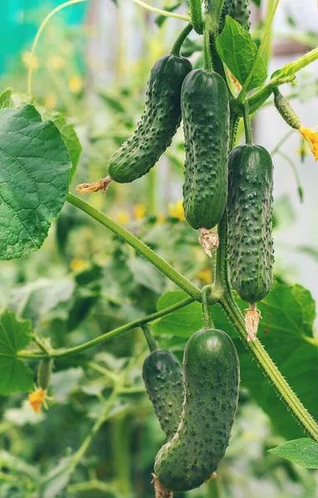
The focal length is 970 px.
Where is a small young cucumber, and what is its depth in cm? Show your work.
Pixel: (203, 412)
Edge pixels: (181, 490), (221, 331)
Size in the image = sqrt((221 - 181)^2 + (490 - 331)^2) = 164 px
Real size ≈ 10.0 cm
Distance from the camera = focal length * real size / size in the image = 970 * 10.0 / 164 = 59.1 cm
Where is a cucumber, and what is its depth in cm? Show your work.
Pixel: (204, 147)
Edge pixels: (204, 70), (206, 228)
Size in the image = sqrt((206 - 204)^2 + (228 - 70)^2) = 158 px
Real size ≈ 9.6 cm
Distance from the camera = focal length * real size / size in the image = 970 * 9.6 / 158 = 58.9 cm
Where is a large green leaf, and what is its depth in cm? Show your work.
Pixel: (240, 54)
Edge pixels: (227, 16), (256, 86)
Size in the image = sqrt((256 - 227)^2 + (86 - 16)^2) = 76 px
Real size ≈ 4.8 cm
Distance from the camera = focal length * real size / size in the image = 970 * 4.8 / 76 = 61.3 cm
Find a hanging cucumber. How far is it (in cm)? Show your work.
Pixel: (251, 224)
Edge pixels: (249, 144), (252, 339)
Size in the image = sqrt((252 - 249)^2 + (339 - 144)^2) = 195 px
Real size ≈ 12.0 cm
Distance from the camera = focal length * real size / size in the image = 970 * 12.0 / 195 = 59.7 cm
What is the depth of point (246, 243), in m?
0.590
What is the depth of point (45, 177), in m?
0.607
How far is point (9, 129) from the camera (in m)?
0.616
